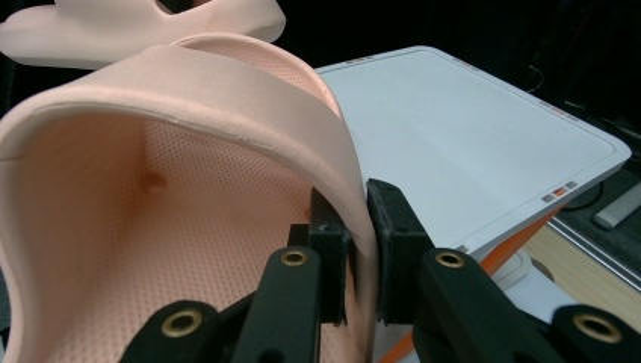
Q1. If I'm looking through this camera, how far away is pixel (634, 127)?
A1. 1720 mm.

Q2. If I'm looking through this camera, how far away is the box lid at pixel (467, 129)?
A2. 276 mm.

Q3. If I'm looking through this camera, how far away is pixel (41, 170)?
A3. 89 mm.

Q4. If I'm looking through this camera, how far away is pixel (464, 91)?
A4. 322 mm.

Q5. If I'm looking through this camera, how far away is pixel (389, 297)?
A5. 77 mm.

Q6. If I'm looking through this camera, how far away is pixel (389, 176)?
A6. 231 mm.

